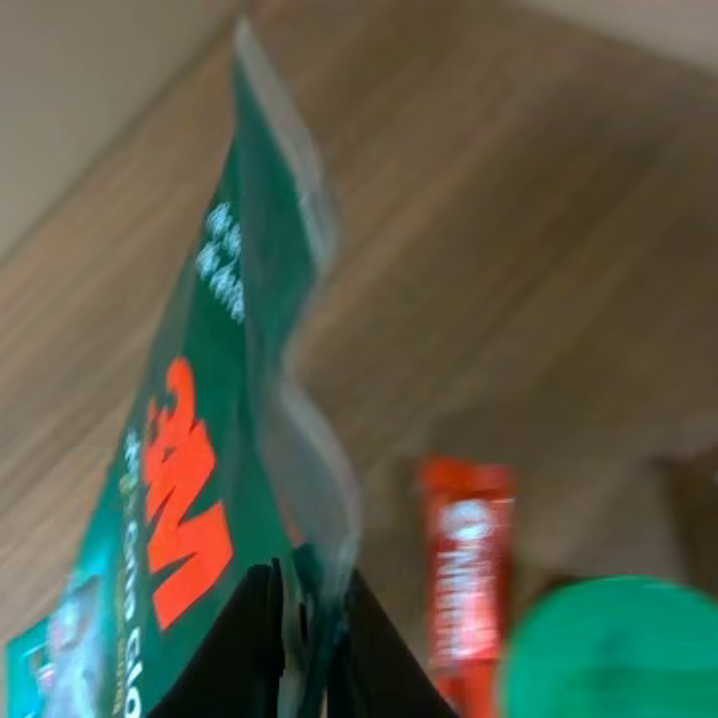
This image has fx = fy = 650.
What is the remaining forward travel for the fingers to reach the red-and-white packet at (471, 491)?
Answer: about 14.1 cm
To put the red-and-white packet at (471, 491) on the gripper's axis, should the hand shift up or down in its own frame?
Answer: down
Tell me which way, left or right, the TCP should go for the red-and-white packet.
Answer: right
